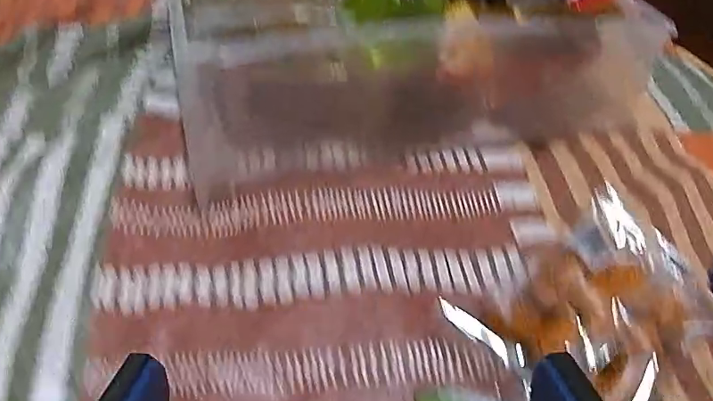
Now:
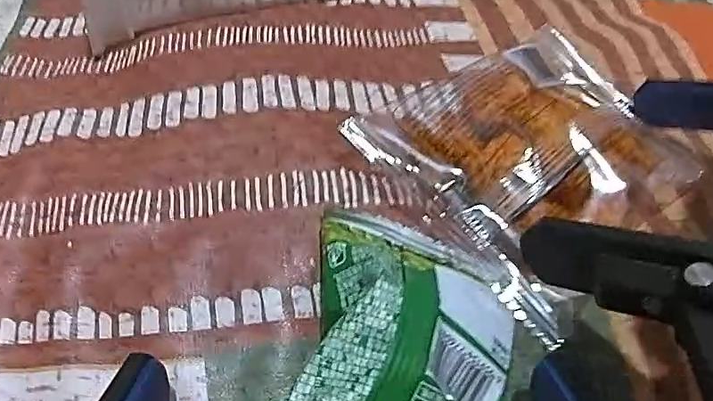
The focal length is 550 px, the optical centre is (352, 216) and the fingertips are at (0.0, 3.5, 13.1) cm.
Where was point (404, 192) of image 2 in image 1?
[481, 363]
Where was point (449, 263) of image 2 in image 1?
out of view
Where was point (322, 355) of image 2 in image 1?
out of view
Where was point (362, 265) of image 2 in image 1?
out of view
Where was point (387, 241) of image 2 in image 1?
out of view
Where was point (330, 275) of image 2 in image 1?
out of view
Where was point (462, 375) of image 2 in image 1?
out of view
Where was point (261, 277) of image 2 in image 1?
out of view
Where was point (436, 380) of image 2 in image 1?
out of view
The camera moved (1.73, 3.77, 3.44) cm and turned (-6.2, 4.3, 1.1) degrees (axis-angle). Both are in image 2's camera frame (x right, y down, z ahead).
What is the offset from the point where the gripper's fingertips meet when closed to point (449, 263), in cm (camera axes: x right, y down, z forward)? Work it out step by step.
Same point in image 1: out of view, so can't triangulate
Estimated depth ≈ 13.8 cm
Right of the camera = (x - centre x) * depth / focal length = (449 - 352) * 13.8 / 550 = 2.4 cm
Down from the camera = (y - centre y) * depth / focal length = (263 - 216) * 13.8 / 550 = 1.2 cm
Offset = (right, down, depth) - fingertips = (2.4, 1.2, 13.8) - (0.0, 3.5, 13.1) = (2.4, -2.3, 0.7) cm
If I closed now, would that point be between the fingertips? no
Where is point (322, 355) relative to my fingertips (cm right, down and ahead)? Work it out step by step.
Same point in image 1: out of view, so can't triangulate
Estimated depth ≈ 11.1 cm
Right of the camera = (x - centre x) * depth / focal length = (322 - 352) * 11.1 / 550 = -0.6 cm
Down from the camera = (y - centre y) * depth / focal length = (355 - 216) * 11.1 / 550 = 2.8 cm
Offset = (right, down, depth) - fingertips = (-0.6, 2.8, 11.1) - (0.0, 3.5, 13.1) = (-0.6, -0.7, -2.0) cm
If I closed now, would that point be between the fingertips? maybe
